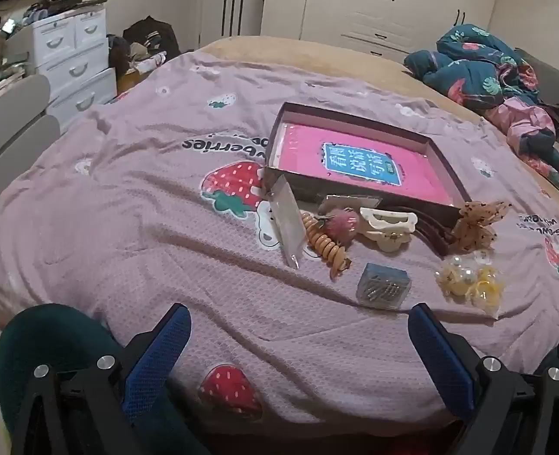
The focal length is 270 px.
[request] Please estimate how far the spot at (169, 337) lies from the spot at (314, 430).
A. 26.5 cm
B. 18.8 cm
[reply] B.
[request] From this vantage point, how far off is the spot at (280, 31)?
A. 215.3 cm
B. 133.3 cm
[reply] A.
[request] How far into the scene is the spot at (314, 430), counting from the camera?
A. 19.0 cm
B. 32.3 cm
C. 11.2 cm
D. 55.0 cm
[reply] A.
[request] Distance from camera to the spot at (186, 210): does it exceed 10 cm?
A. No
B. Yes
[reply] B.
